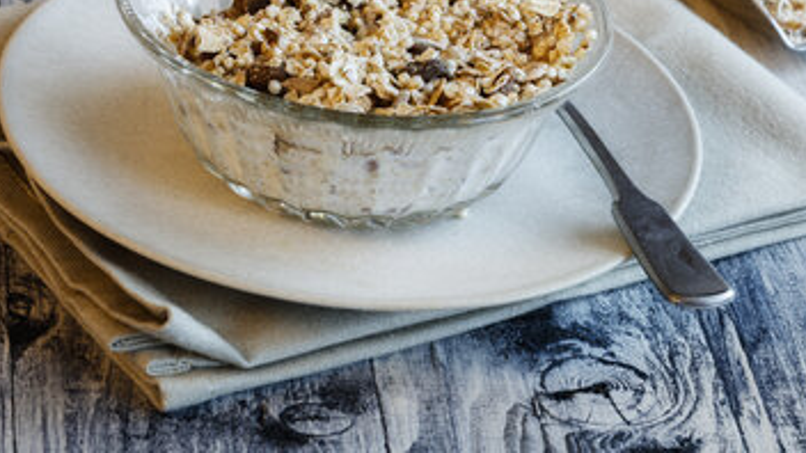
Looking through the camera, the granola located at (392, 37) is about 60 cm away.
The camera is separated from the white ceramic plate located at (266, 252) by 57 cm.
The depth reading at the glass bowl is 56 cm.
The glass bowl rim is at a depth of 55 cm.
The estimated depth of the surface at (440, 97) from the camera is 57 cm.
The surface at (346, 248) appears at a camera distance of 58 cm.
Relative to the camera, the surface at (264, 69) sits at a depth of 57 cm.
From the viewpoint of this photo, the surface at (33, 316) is 57 cm away.
